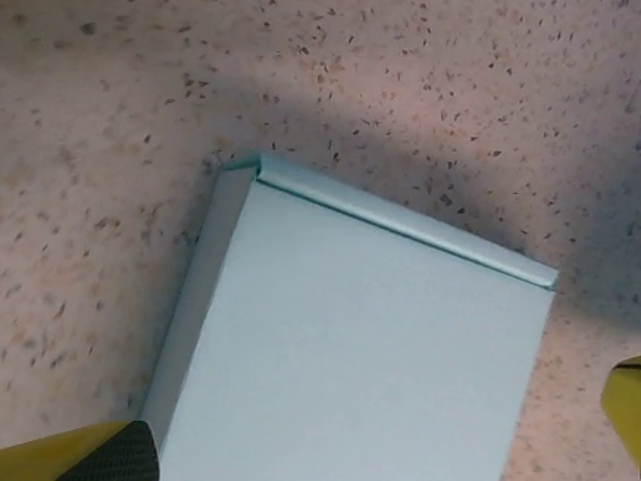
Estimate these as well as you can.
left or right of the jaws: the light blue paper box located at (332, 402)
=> Left
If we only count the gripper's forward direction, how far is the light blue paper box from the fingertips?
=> 4.7 cm
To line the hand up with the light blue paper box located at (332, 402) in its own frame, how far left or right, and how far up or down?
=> 1.8 cm to the left and 3.3 cm down
